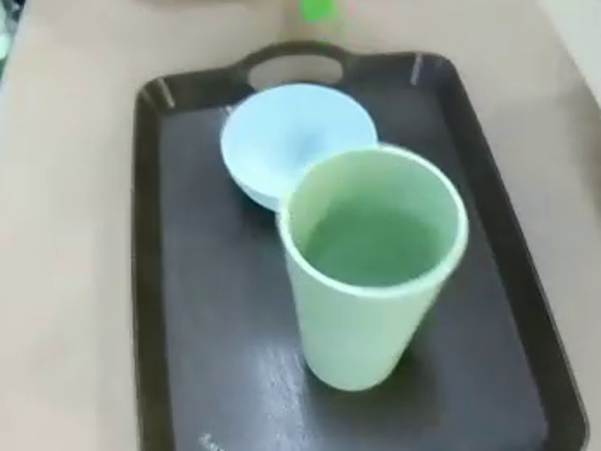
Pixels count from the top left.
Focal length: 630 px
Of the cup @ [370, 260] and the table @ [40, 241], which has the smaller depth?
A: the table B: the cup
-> B
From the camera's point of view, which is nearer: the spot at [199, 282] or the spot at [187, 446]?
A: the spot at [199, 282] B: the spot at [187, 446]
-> B
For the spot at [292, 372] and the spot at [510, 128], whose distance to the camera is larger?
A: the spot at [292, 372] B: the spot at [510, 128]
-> B
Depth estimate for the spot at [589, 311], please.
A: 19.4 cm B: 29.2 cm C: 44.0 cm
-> C
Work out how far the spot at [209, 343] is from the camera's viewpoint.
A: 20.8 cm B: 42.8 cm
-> B
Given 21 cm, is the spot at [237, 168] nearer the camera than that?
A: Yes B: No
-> B
